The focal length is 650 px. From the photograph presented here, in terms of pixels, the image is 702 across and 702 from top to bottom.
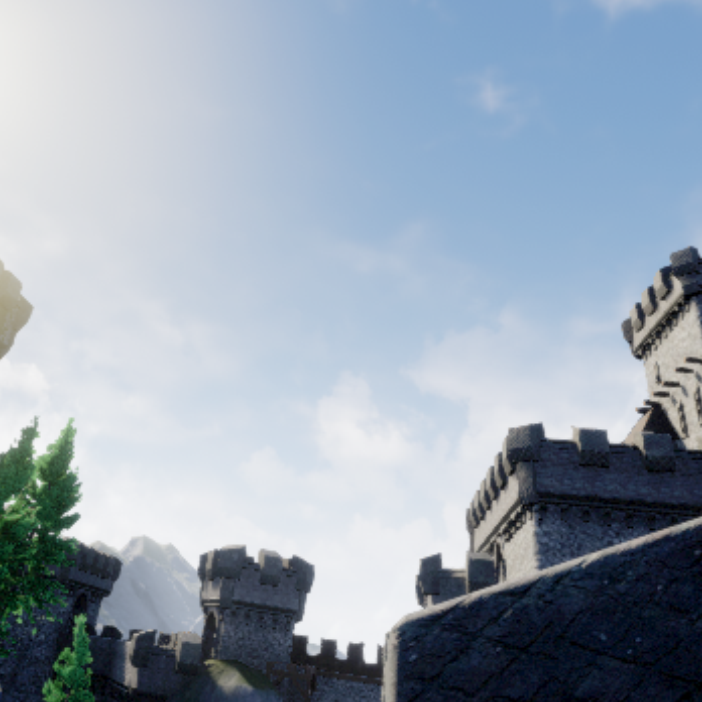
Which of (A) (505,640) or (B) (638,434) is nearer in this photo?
(A) (505,640)

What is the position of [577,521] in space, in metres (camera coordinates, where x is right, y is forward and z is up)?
(10.92, 34.44, -8.31)

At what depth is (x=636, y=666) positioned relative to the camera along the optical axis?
201 centimetres

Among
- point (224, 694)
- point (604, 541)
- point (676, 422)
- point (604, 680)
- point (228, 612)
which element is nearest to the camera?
point (604, 680)

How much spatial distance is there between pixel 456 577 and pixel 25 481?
23.9 m

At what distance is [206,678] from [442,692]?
4384 centimetres

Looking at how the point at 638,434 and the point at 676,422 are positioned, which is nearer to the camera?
the point at 638,434

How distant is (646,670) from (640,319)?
5514cm

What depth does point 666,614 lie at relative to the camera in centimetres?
206

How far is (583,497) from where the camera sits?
3453 cm

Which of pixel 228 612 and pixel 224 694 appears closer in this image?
pixel 224 694

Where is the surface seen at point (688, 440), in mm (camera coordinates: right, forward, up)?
(21779, 46383, -5693)

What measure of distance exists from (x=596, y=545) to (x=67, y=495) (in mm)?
26696

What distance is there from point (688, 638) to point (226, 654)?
45.4 m

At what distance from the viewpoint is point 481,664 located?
201 centimetres

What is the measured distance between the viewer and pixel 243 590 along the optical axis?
43.8m

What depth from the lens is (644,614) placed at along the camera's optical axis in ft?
6.78

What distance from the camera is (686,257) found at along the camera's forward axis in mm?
46318

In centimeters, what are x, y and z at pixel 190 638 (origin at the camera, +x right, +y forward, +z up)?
(-1049, 4139, -1822)

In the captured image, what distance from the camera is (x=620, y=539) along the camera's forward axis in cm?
3407

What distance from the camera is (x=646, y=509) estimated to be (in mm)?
34311

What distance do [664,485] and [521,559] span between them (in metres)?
8.12

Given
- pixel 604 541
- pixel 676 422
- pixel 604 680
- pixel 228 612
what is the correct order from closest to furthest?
pixel 604 680, pixel 604 541, pixel 228 612, pixel 676 422
